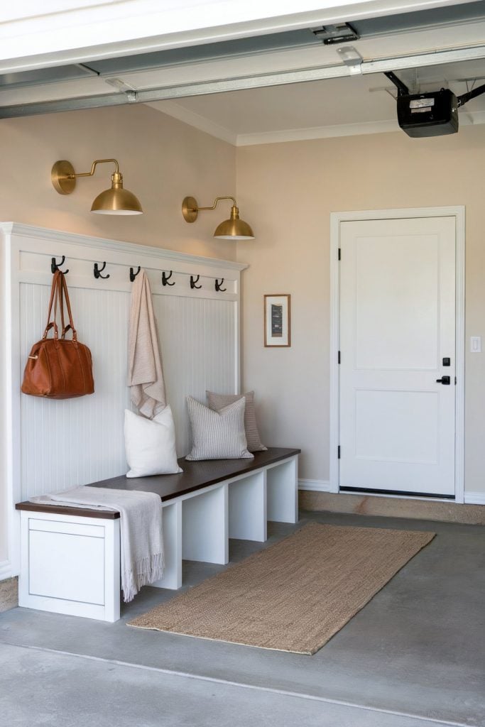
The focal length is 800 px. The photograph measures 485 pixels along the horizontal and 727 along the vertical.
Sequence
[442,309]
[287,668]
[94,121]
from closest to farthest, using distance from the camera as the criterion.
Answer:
[287,668], [94,121], [442,309]

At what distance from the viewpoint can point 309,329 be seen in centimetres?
618

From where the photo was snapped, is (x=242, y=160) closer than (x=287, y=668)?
No

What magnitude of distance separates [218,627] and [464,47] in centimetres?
260

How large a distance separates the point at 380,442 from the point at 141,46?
3843 mm

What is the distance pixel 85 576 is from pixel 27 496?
522mm

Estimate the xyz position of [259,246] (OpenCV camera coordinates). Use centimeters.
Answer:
(13, -92, 632)

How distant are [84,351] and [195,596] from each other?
137cm

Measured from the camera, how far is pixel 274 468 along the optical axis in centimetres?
579

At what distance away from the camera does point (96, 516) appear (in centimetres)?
370

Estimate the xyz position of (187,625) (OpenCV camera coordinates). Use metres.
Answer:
(-0.25, 1.19, 3.65)

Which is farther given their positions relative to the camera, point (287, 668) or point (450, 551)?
point (450, 551)

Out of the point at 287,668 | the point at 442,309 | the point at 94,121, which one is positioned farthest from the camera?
the point at 442,309

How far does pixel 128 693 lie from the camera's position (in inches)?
117

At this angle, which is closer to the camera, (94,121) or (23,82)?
(23,82)

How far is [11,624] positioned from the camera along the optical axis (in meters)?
3.69

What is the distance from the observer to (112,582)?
3691 millimetres

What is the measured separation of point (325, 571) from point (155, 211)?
8.16 ft

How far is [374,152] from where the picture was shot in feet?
19.5

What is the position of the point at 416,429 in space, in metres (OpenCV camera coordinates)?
(1.26, 0.48, 5.84)

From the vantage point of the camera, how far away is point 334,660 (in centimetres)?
329

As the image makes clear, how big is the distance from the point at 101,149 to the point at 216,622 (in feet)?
8.82

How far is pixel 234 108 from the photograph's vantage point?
5508 mm
